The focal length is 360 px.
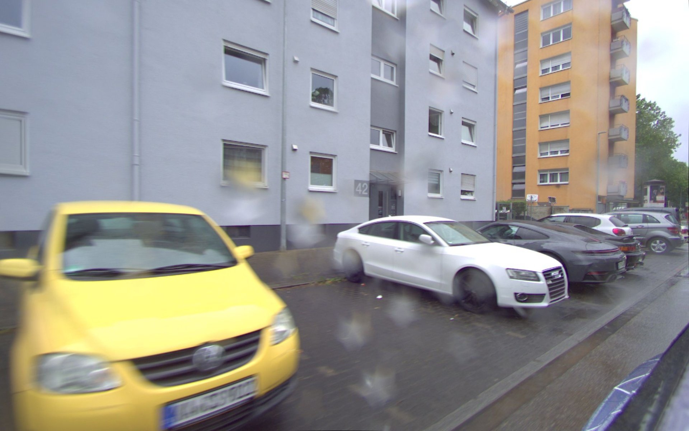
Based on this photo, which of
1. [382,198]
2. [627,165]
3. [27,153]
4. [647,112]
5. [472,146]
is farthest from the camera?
[647,112]

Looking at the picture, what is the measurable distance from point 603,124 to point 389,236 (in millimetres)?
36947

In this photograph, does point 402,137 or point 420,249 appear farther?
point 402,137

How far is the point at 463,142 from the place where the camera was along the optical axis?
17883mm

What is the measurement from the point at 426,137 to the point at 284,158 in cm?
785

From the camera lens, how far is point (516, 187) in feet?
128

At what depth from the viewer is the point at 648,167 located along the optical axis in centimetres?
4971

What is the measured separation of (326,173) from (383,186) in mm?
2402

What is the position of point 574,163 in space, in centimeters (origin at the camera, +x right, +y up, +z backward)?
(2288, 446, -3469)

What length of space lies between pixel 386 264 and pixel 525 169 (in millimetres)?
37191

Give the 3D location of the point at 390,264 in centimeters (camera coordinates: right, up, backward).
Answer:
(96, -96, -671)

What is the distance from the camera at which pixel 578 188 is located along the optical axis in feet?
113

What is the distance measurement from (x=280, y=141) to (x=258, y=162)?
95 centimetres

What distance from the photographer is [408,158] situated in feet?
49.9

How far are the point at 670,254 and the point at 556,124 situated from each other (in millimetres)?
27442

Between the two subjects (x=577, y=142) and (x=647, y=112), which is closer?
(x=577, y=142)

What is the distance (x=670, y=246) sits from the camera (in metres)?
13.2

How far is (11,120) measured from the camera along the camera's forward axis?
23.9 ft

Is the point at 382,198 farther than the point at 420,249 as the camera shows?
Yes

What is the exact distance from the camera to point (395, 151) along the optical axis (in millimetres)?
15096

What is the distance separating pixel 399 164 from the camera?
15255 millimetres

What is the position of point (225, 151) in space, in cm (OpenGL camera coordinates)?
(-333, 170, -1041)

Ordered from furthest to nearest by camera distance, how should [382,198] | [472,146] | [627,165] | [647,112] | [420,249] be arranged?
[647,112] → [627,165] → [472,146] → [382,198] → [420,249]
